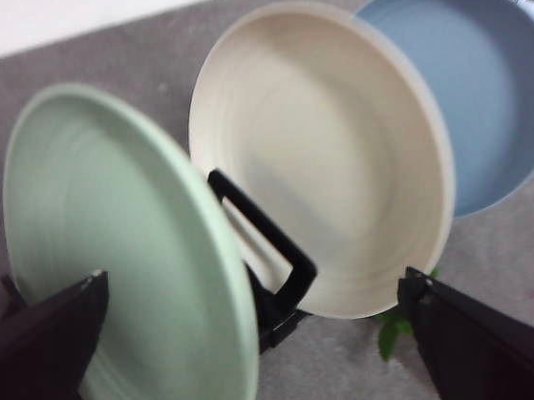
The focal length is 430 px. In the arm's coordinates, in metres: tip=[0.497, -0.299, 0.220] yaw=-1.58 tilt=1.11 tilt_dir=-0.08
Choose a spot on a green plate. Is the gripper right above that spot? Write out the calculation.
Green plate: pixel (124, 253)
Spot straight below the gripper: (242, 345)
Offset right in the picture ~ -0.059 m
Offset up in the picture ~ 0.060 m
Picture right, in the arm's axes = (cos(yaw), sin(yaw)) = (cos(-1.58), sin(-1.58)) = (-0.009, -1.000)
Picture up, in the arm's axes = (-sin(yaw), cos(yaw)) = (1.000, -0.009)
Move = offset right * picture right + offset up * picture up = -0.059 * (-0.009, -1.000) + 0.060 * (1.000, -0.009) = (0.061, 0.058) m
New position = tip + move = (0.497, -0.299) + (0.061, 0.058) = (0.558, -0.241) m
Distance to move = sqrt(0.061**2 + 0.058**2) = 0.084 m
Lined up (within 0.02 m)? 0.084 >= 0.02, so no
